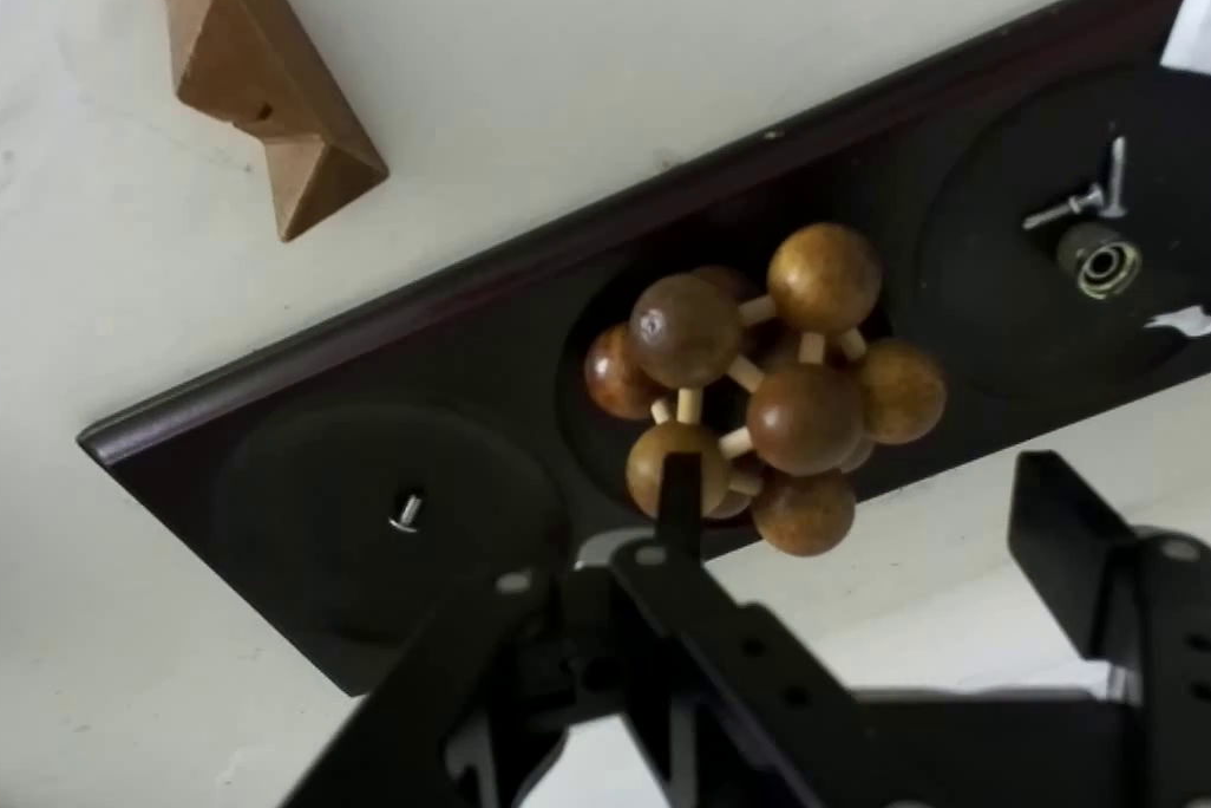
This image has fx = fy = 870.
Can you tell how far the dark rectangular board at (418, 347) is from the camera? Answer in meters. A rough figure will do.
0.20 meters.
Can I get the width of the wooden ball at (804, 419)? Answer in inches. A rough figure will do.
1 inch.
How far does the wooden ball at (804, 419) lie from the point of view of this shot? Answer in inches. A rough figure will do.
7 inches.
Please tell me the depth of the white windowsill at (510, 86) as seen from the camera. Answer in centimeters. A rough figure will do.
18 centimeters.
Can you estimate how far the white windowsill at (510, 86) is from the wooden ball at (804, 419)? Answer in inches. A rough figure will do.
4 inches.
